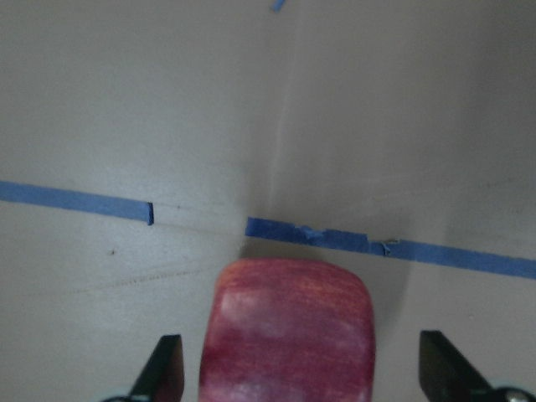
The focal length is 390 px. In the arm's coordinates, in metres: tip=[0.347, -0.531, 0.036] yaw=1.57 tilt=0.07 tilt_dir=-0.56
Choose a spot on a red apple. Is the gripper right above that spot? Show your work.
Red apple: at (289, 338)
Going straight down, the gripper lands at: (298, 341)
Gap right in the image ≈ -0.003 m
Gap up in the image ≈ 0.013 m
Image right, in the arm's axes = (cos(yaw), sin(yaw)) = (cos(1.57), sin(1.57)) = (0.001, 1.000)
Image up, in the arm's axes = (-sin(yaw), cos(yaw)) = (-1.000, 0.001)
Move = gap right × image right + gap up × image up = -0.003 × (0.001, 1.000) + 0.013 × (-1.000, 0.001) = (-0.013, -0.003) m
Goal = tip + move = (0.347, -0.531) + (-0.013, -0.003) = (0.334, -0.534) m
Length of the move = √((-0.013)² + (-0.003)²) = 0.013 m
Lined up (within 0.02 m)? 0.013 < 0.02, so yes
